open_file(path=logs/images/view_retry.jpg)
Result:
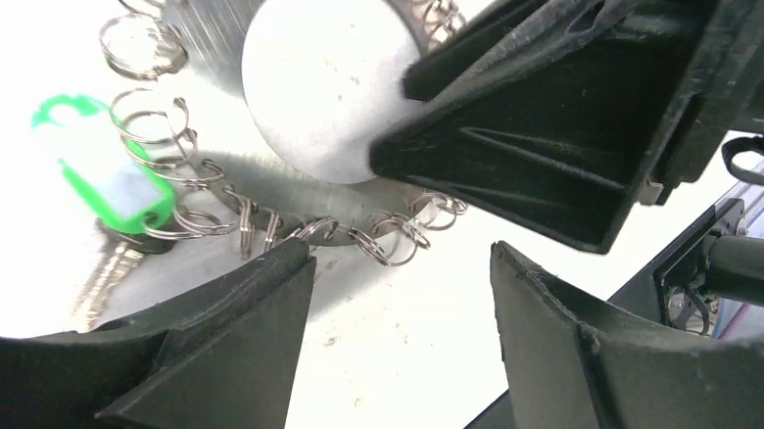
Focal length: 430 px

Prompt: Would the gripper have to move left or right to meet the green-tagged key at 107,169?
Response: Left

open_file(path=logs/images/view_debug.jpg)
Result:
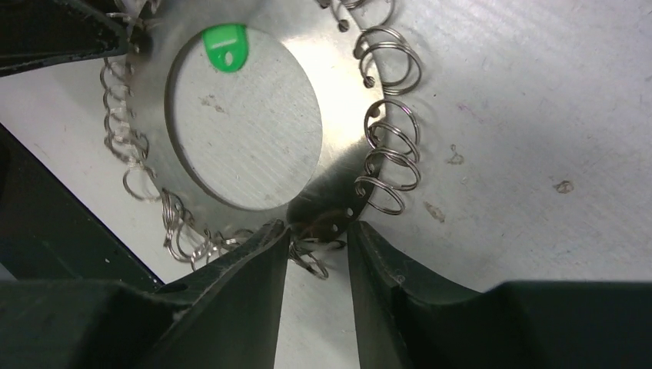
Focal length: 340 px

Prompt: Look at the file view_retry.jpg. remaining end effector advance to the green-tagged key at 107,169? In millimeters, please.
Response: Around 10 millimeters

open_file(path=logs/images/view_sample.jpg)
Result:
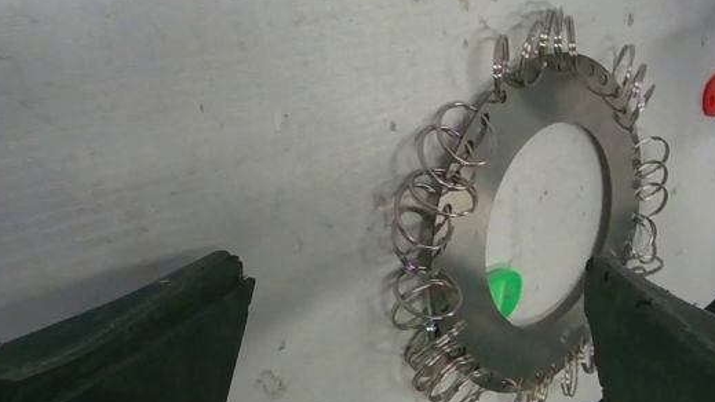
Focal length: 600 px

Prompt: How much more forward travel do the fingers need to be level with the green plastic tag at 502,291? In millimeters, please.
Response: Around 41 millimeters

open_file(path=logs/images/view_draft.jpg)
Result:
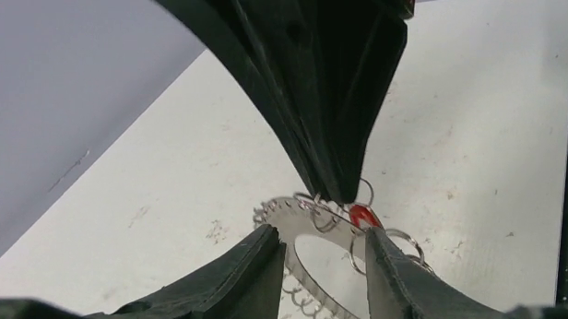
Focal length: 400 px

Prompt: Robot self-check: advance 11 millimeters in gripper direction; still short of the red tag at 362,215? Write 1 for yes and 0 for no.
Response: 1

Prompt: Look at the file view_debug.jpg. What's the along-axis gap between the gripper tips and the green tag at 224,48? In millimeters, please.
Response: Around 61 millimeters

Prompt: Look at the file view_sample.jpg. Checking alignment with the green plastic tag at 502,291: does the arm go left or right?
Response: Right

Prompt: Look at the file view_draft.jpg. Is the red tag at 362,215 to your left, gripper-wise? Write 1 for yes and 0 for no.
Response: 0

